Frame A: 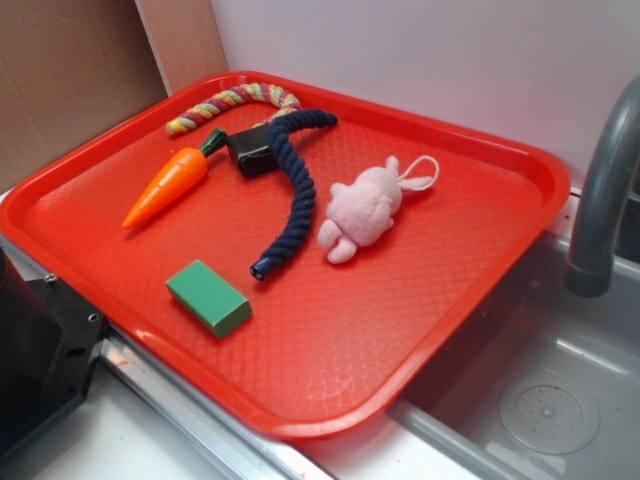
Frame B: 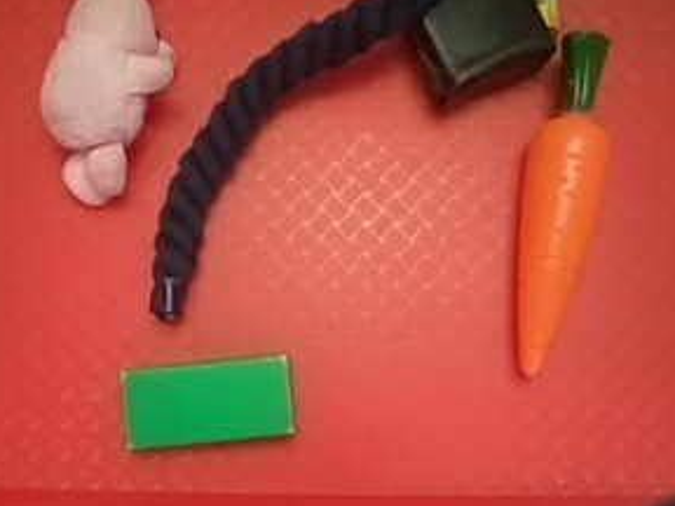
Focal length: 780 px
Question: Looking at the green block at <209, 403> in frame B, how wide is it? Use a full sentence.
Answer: Measured across, the green block at <209, 403> in frame B comes to 2.9 cm.

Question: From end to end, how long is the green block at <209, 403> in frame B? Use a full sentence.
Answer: Lengthwise, the green block at <209, 403> in frame B comes in at around 5.9 cm.

